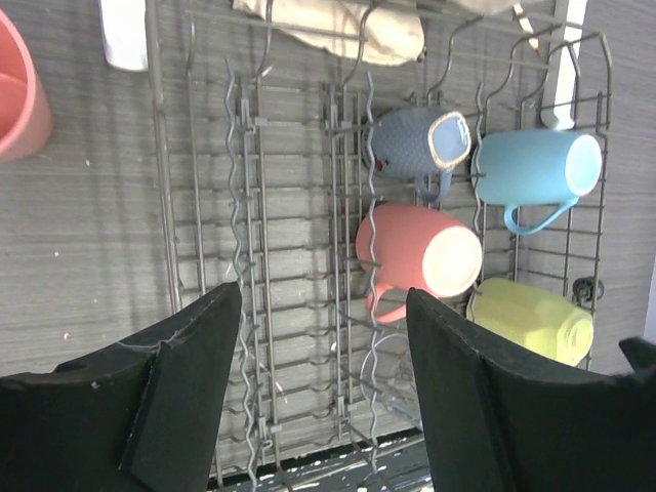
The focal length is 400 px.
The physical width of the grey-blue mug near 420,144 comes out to 8 centimeters.
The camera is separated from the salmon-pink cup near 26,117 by 18 centimeters.
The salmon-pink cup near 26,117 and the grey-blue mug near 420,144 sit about 26 centimeters from each other.
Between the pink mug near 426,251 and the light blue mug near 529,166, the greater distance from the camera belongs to the light blue mug.
